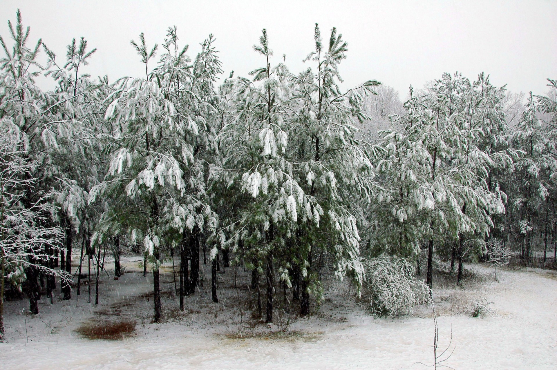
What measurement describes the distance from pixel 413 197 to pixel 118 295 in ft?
52.0

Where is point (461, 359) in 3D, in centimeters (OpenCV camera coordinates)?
(481, 460, 780)

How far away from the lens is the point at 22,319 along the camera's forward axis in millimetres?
11258

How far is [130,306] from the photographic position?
14047 mm

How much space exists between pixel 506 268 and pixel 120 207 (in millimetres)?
23829

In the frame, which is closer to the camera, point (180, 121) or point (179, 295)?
point (180, 121)

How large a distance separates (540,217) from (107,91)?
92.7 feet

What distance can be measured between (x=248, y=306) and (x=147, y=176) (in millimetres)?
7772

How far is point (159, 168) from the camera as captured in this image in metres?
9.13

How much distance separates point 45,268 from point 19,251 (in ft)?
2.95

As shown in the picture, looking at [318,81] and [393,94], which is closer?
[318,81]

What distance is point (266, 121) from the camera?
371 inches

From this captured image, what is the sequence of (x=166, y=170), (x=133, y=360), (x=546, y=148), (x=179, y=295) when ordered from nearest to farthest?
1. (x=133, y=360)
2. (x=166, y=170)
3. (x=179, y=295)
4. (x=546, y=148)

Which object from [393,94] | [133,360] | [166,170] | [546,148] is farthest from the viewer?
[393,94]

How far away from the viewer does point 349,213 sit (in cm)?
983

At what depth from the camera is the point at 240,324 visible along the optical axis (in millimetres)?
11031

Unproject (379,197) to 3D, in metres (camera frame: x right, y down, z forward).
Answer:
(4.16, 0.51, 12.15)

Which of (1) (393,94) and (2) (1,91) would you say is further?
(1) (393,94)

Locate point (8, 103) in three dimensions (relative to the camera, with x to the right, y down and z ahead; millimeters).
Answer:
(-9233, -2800, 10117)

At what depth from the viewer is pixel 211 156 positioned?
1343 centimetres

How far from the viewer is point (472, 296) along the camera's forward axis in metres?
14.0

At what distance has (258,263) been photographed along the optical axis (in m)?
9.50

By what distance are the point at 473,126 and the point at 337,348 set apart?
1427 centimetres
